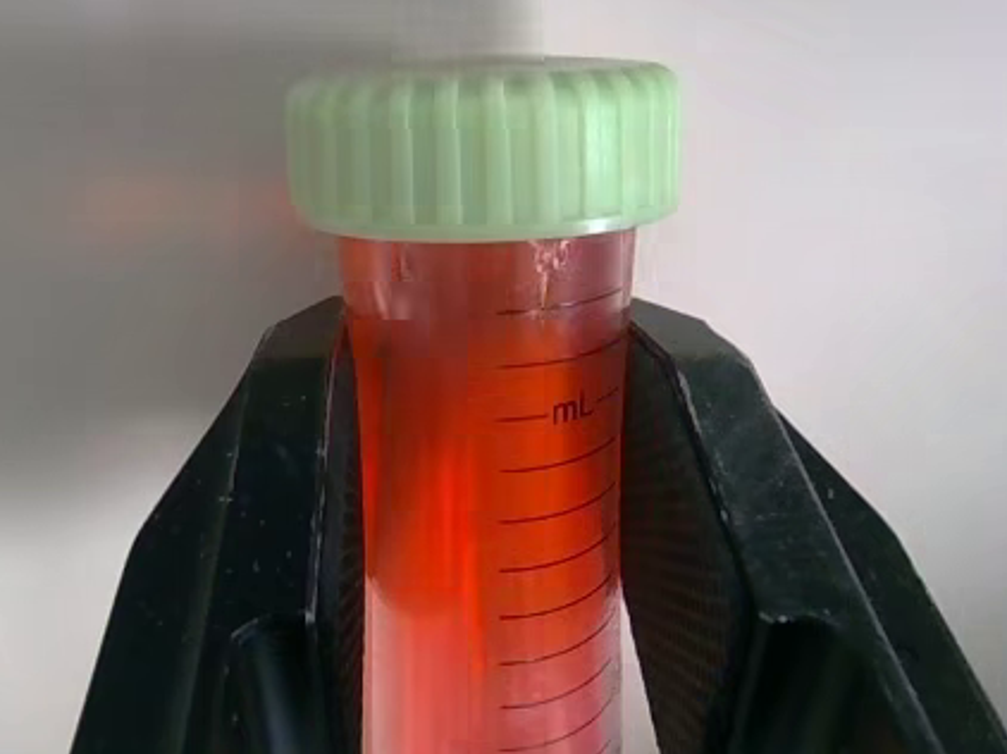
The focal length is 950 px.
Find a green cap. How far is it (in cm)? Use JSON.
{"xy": [478, 149], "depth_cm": 7.3}
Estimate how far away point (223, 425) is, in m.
0.07
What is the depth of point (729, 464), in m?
0.07
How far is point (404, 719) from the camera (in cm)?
9.1
